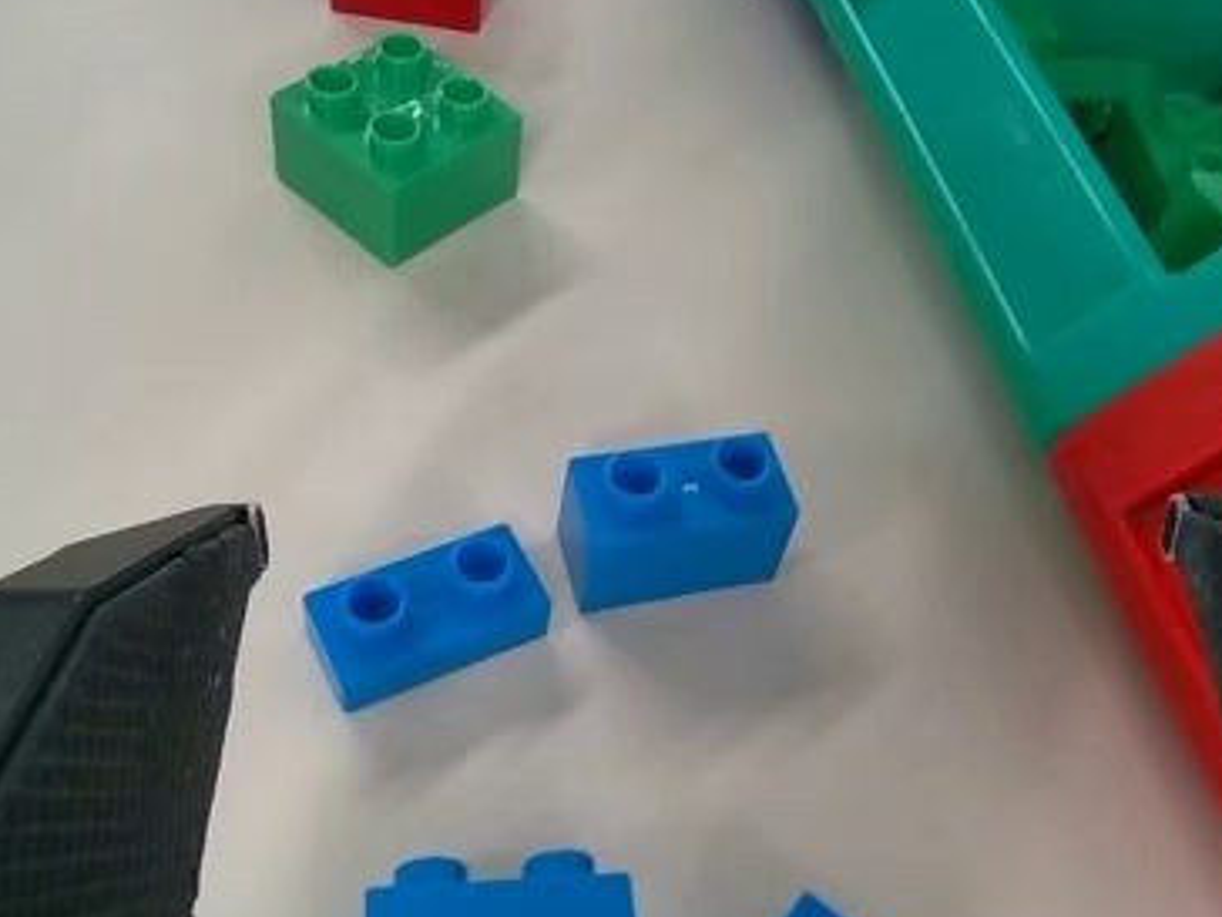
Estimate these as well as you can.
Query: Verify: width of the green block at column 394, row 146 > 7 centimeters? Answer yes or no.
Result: no
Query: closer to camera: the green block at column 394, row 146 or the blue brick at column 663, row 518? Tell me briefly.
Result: The blue brick is in front.
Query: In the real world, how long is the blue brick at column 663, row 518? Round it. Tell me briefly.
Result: It's about 4 centimeters long.
